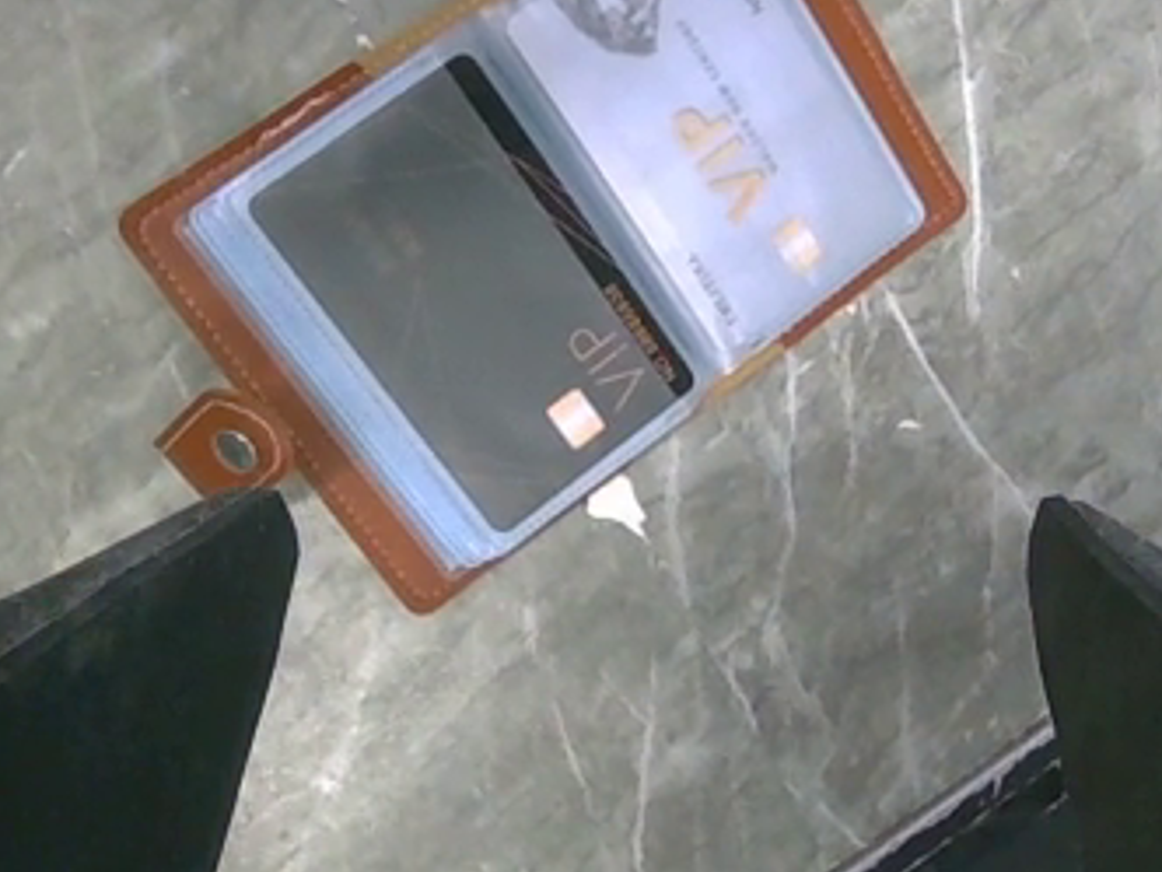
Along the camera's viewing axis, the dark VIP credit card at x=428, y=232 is 10.9 in out.
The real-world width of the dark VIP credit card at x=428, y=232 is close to 2.1 in.
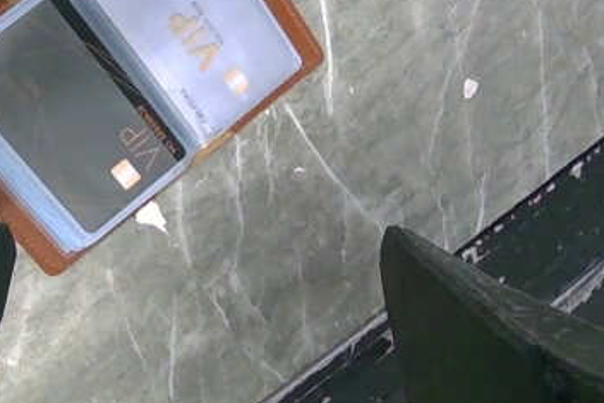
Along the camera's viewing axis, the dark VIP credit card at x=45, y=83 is 10.5 in out.
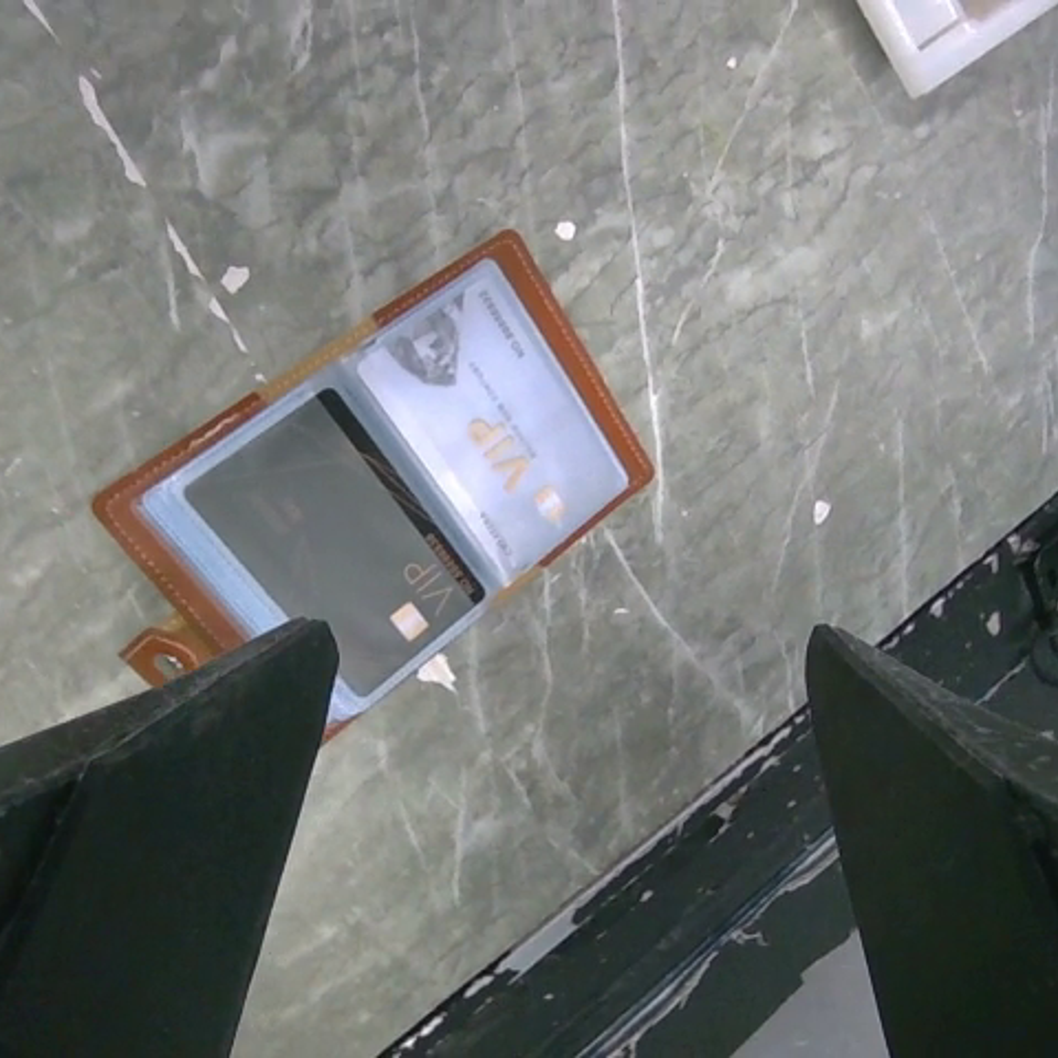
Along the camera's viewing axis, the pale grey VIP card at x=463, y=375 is 11.2 in out.
